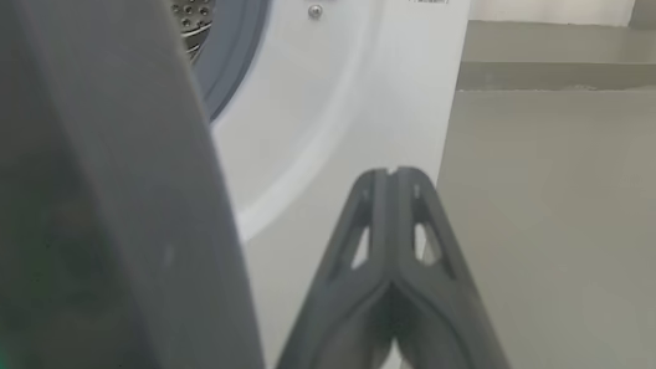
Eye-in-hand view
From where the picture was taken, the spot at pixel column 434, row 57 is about 0.380 m away.
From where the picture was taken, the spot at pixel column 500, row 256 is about 0.832 m away.
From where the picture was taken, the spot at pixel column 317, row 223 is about 0.439 m away.
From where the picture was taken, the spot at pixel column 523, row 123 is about 1.121 m away.
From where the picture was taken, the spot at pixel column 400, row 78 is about 0.385 m away.
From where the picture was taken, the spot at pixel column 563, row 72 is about 1.264 m away.
